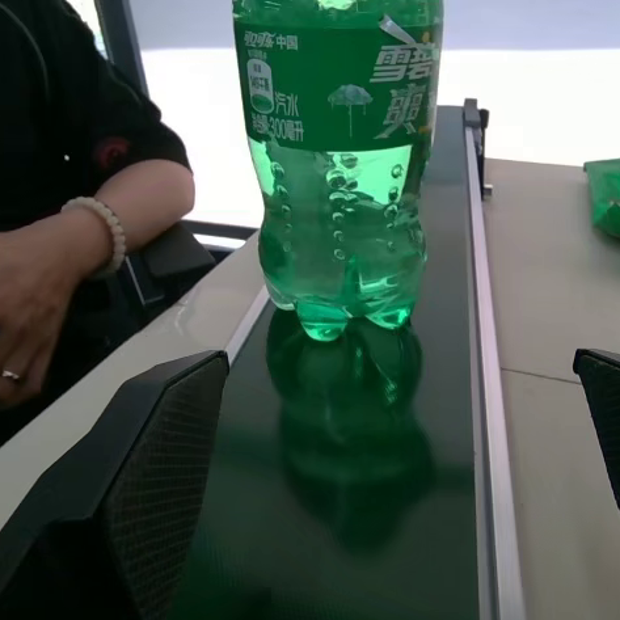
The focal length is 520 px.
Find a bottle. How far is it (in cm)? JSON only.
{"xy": [336, 72], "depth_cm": 14.2}
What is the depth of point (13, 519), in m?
0.057
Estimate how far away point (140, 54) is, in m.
0.917
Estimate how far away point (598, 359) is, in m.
0.095
